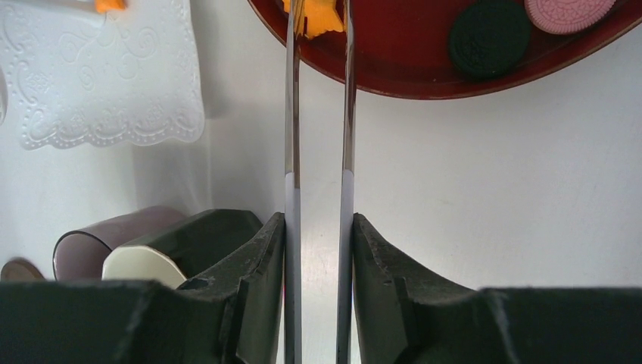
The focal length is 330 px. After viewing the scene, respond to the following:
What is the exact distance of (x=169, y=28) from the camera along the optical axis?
0.281 m

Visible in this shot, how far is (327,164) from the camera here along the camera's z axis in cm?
26.5

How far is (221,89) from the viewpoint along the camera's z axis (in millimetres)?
281

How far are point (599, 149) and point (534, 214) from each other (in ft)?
0.181

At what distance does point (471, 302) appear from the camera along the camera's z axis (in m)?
0.038

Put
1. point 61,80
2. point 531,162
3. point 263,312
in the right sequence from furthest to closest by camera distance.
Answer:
point 61,80 → point 531,162 → point 263,312

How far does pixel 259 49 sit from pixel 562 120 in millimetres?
222

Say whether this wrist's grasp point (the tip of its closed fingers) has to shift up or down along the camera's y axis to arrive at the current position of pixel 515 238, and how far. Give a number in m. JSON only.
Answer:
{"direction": "down", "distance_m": 0.023}

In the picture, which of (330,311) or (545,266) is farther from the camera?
(330,311)

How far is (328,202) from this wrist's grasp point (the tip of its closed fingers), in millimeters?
123

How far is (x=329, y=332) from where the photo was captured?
300 millimetres

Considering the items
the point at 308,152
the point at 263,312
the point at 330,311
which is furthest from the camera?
the point at 330,311

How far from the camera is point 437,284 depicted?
7.3cm

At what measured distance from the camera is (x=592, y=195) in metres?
0.210

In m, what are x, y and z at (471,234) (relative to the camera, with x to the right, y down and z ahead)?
(0.109, 0.039, 0.240)

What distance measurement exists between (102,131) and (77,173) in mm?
83

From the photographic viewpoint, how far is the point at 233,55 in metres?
0.271

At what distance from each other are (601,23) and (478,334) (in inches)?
9.04

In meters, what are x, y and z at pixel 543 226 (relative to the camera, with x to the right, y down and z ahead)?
(0.152, 0.030, 0.223)

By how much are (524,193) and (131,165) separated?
35.6 centimetres

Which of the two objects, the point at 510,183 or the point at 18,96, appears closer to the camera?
the point at 510,183

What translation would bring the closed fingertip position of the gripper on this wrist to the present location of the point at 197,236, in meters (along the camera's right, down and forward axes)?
(-0.084, 0.021, 0.073)

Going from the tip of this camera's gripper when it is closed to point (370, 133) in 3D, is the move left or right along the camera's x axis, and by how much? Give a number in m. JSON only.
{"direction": "right", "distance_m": 0.037}

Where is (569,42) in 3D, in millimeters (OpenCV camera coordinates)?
(146, -82, 191)

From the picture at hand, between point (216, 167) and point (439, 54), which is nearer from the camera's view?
point (439, 54)

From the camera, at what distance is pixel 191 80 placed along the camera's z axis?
0.281 metres

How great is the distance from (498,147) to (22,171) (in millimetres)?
518
